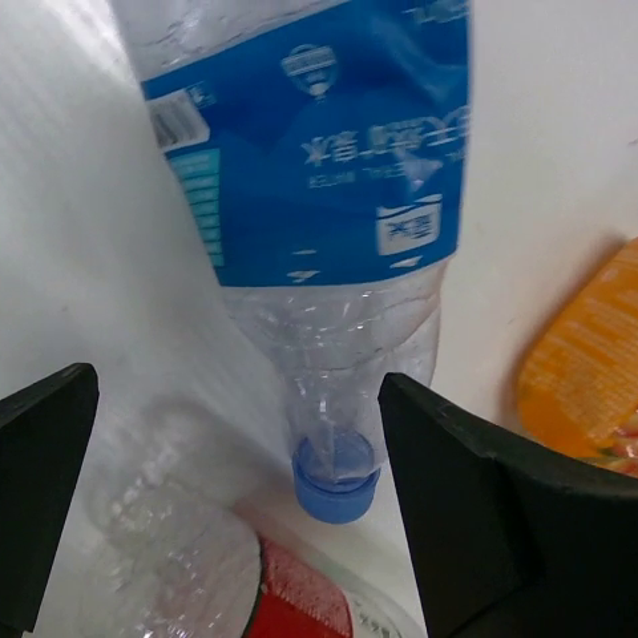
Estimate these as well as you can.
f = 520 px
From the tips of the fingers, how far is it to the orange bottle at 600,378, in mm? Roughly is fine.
135 mm

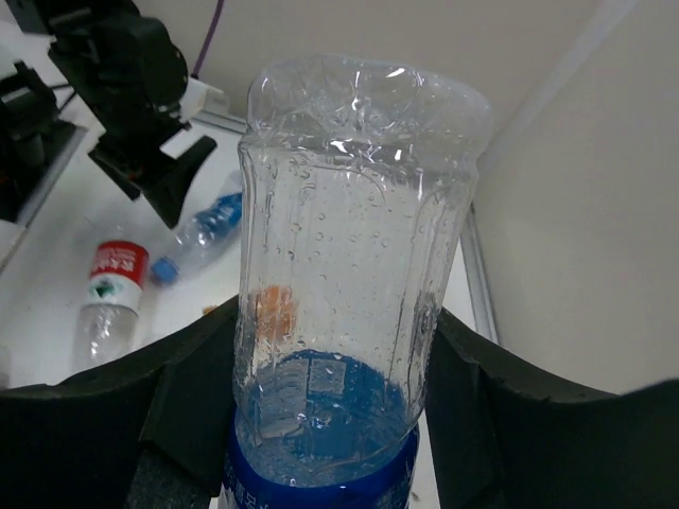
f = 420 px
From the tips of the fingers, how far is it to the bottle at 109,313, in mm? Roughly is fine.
419 mm

